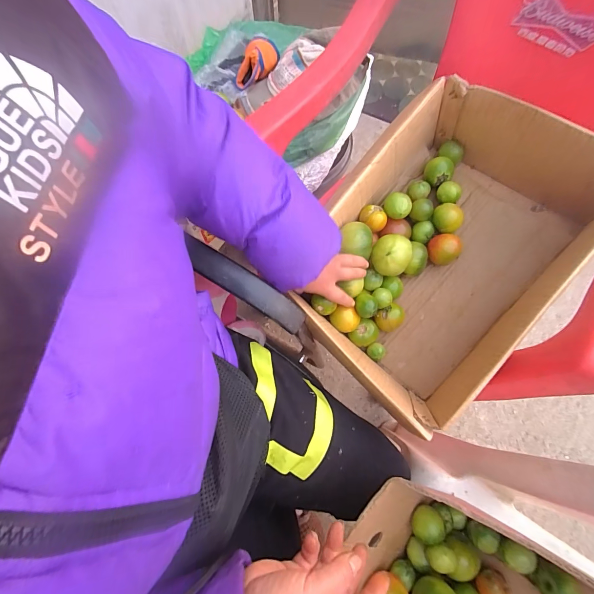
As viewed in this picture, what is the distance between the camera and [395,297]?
0.547m

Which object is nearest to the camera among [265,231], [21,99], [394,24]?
[21,99]

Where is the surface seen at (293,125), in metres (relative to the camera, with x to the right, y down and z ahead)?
(-0.005, -0.251, 0.474)

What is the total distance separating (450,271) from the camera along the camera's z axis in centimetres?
55.2

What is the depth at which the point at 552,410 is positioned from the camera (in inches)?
37.23

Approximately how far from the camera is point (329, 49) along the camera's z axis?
0.487 m

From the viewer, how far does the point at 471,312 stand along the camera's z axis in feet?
1.761

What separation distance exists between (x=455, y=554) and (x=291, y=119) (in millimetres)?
619

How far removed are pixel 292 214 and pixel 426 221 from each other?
281 millimetres

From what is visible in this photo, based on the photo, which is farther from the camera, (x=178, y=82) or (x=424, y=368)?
(x=424, y=368)

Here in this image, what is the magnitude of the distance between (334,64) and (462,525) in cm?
69.0

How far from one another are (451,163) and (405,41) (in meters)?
1.178

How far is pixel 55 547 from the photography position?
126mm

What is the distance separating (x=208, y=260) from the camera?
1.315 ft

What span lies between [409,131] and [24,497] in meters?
0.564

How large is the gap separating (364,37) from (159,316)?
53.3cm

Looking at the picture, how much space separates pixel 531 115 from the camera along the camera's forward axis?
1.472ft

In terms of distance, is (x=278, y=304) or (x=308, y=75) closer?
(x=278, y=304)

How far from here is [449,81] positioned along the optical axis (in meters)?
0.483

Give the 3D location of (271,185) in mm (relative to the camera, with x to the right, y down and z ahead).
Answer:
(-28, -124, 359)

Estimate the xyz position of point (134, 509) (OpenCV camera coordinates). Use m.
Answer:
(-0.081, 0.106, 0.161)

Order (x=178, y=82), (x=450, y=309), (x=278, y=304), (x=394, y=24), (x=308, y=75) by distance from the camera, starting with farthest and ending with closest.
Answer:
1. (x=394, y=24)
2. (x=450, y=309)
3. (x=308, y=75)
4. (x=278, y=304)
5. (x=178, y=82)

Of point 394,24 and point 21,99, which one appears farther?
point 394,24
